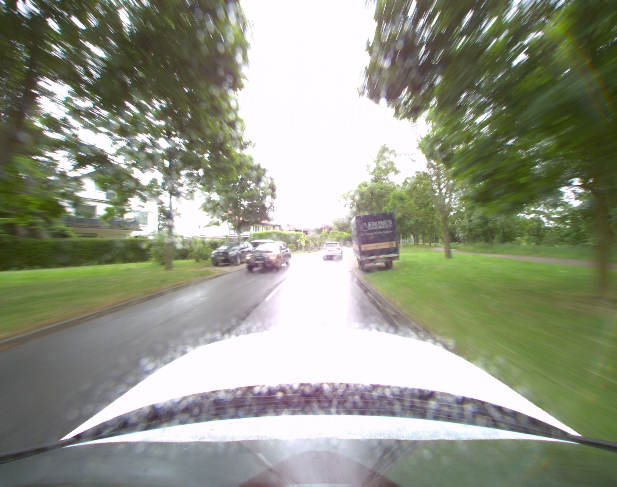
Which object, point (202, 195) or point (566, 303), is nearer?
point (566, 303)

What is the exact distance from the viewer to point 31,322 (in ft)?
13.9

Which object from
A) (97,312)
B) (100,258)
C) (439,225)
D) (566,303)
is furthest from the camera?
(439,225)

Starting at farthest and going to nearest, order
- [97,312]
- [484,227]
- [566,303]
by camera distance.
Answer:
1. [484,227]
2. [97,312]
3. [566,303]

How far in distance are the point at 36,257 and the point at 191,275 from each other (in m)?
12.5

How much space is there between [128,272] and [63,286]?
373 cm

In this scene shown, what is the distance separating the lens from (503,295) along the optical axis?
5151 millimetres

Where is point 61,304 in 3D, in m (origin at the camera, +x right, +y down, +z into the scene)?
(-5.80, 1.43, 5.32)

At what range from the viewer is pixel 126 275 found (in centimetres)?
1004

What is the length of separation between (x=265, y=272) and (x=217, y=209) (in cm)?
1184

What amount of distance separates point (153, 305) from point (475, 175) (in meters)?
8.24

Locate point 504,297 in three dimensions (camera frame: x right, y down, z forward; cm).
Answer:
(420, 119, 506)

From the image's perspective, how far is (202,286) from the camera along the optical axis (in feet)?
27.1

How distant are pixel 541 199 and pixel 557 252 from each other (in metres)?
14.6

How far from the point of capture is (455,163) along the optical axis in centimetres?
421

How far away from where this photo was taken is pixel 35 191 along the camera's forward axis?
8355 mm

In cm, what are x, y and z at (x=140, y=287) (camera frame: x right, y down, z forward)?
(-546, 141, 732)

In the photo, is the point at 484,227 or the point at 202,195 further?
the point at 484,227

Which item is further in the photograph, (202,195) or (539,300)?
(202,195)

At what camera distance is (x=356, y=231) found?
10939mm

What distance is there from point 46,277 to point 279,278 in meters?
9.20

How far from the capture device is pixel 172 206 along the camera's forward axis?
12.5m

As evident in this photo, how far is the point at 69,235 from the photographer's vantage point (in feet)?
53.3
